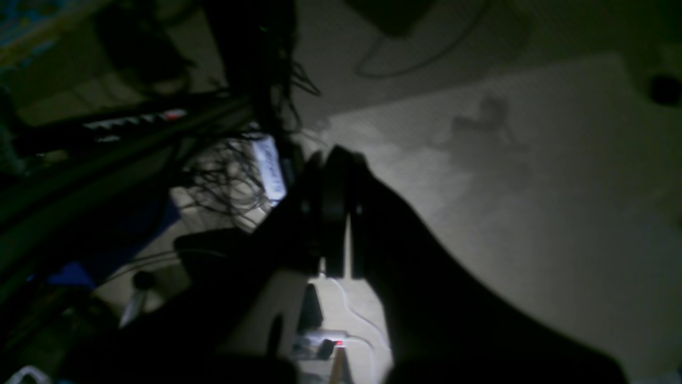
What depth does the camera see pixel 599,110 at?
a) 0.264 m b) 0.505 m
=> a)
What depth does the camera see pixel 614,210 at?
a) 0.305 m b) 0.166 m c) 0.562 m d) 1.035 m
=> a)
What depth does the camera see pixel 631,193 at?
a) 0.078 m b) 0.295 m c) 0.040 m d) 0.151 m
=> b)
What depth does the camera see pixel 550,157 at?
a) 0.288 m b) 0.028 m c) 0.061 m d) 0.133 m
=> a)
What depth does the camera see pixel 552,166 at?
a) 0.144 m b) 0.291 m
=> b)
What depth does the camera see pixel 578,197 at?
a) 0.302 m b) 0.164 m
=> a)
